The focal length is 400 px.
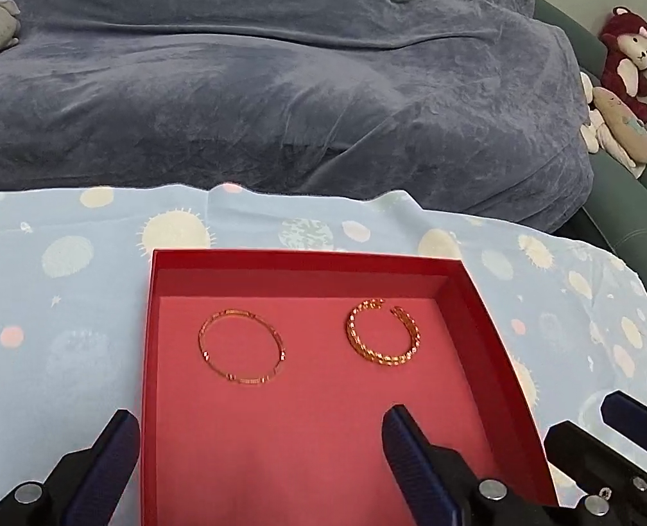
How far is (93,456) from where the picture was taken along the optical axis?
0.074 metres

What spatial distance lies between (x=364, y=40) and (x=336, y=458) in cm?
112.6

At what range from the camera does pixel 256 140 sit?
75.4 cm

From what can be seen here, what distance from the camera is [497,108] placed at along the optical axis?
38.88 inches

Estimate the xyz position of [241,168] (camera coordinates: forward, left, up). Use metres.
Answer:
(0.787, 0.165, 0.197)

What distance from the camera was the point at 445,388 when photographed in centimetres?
28.4

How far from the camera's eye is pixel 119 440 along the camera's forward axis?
8.7cm

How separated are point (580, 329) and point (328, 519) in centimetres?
36.7

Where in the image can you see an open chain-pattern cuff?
[385, 331]

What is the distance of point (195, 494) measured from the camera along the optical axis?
0.185 meters

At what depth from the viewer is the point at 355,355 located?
28.4cm

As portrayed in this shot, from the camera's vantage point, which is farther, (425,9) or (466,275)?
(425,9)

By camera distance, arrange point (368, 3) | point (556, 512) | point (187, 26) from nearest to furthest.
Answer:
point (556, 512) → point (187, 26) → point (368, 3)

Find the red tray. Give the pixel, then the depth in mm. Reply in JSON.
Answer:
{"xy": [502, 362], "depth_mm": 260}

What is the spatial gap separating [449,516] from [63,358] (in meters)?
0.250

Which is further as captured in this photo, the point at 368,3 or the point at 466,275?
the point at 368,3

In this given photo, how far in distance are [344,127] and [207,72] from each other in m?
0.301

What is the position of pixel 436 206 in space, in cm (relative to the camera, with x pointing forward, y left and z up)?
(95.7, -28.3, 14.3)

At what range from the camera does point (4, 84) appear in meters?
0.567
